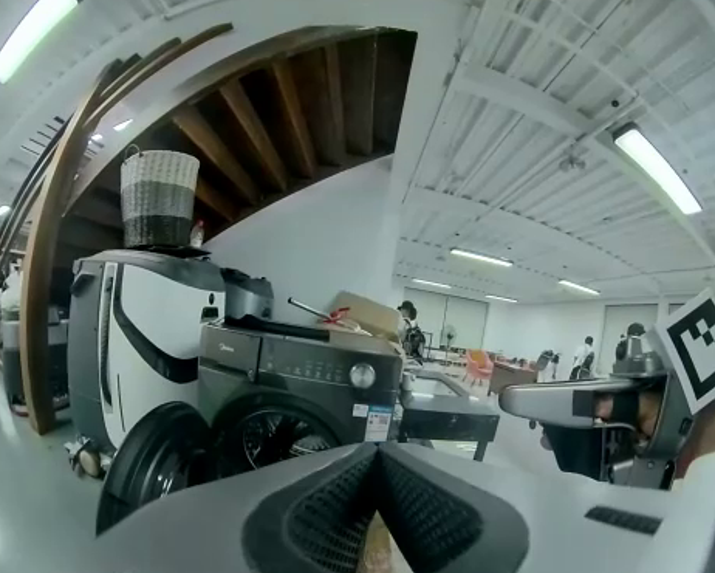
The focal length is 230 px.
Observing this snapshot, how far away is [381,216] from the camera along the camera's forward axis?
2.182 m

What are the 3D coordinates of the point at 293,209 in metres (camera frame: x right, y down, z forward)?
(-0.576, -0.698, 2.090)

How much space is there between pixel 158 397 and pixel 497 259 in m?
5.059

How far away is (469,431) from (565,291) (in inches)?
244.87

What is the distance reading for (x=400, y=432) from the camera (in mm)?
946

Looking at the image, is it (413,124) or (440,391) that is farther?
(413,124)

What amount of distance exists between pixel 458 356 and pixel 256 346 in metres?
6.454

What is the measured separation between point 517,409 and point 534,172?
2778mm

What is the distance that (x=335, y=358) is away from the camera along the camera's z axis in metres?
0.590

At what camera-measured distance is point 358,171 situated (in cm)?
215.9

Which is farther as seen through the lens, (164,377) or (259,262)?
(259,262)

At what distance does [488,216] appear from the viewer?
2963 mm

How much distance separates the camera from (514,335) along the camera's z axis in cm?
584.6

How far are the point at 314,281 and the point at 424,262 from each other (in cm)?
377.1

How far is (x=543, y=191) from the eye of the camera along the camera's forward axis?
86.32 inches

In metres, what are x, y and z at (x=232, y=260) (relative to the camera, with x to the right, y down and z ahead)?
(-1.123, -0.255, 2.026)

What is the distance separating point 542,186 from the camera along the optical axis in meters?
2.125

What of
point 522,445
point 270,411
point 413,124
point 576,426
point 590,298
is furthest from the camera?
point 590,298

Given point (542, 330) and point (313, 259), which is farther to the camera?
point (542, 330)

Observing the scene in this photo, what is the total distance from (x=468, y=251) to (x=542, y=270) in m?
2.056

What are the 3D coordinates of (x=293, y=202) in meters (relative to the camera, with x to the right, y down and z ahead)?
(-0.578, -0.771, 2.092)

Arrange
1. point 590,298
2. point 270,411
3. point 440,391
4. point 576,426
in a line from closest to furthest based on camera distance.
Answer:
point 576,426, point 270,411, point 440,391, point 590,298

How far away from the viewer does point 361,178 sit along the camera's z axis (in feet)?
7.101
